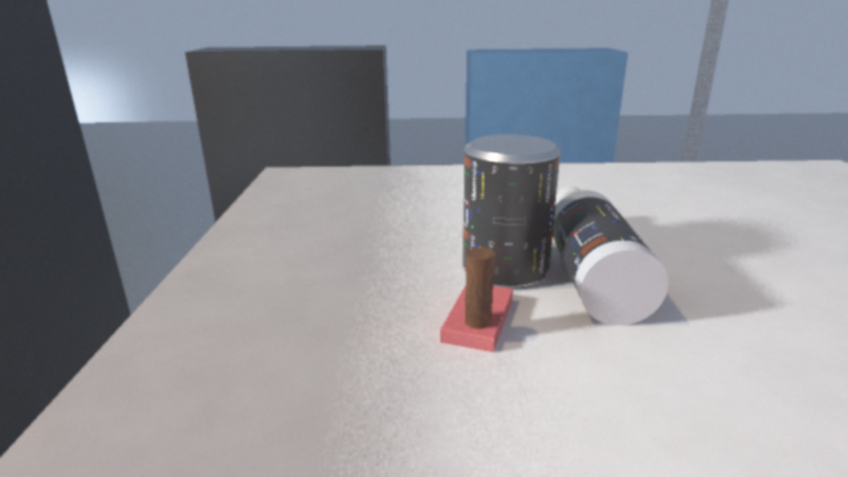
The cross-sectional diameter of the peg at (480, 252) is 1.8 centimetres.
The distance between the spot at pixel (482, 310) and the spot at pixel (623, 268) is 10.0 centimetres.
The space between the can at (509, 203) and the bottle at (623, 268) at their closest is 0.5 centimetres.
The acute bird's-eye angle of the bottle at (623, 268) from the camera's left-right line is 88 degrees.
